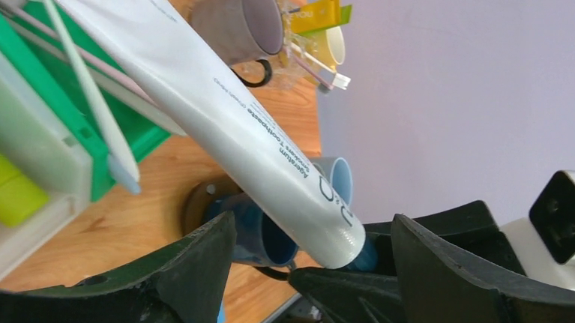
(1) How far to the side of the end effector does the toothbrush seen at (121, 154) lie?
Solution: 15.5 cm to the left
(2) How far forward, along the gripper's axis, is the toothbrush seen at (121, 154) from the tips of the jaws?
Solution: ~9.9 cm
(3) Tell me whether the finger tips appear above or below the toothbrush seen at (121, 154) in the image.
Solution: below
